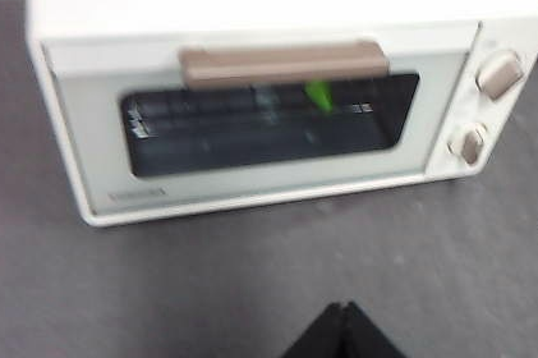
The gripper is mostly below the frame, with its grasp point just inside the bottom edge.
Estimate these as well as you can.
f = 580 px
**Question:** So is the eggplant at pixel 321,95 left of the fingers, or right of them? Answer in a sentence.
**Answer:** Relative to my fingers, the eggplant at pixel 321,95 is on my left.

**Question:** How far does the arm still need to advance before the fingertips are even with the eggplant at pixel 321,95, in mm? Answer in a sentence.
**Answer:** Projected onto the approach axis, the distance from the fingertips to the eggplant at pixel 321,95 comes to 348mm.

